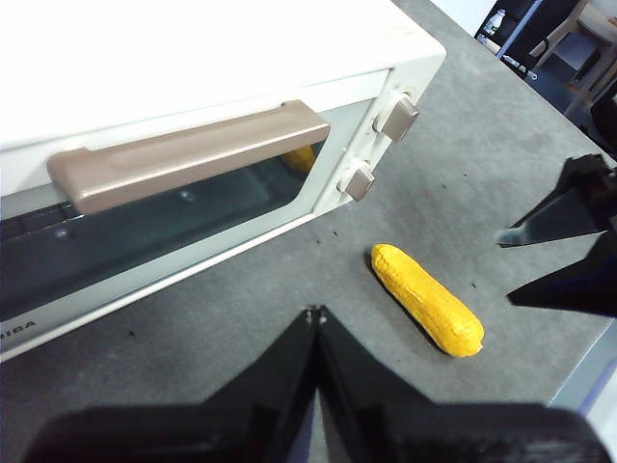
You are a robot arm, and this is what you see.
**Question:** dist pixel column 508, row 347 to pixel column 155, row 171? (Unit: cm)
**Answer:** 40.3

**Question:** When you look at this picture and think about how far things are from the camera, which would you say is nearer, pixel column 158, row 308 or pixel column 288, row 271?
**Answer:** pixel column 158, row 308

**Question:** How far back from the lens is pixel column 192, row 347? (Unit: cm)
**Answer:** 33.9

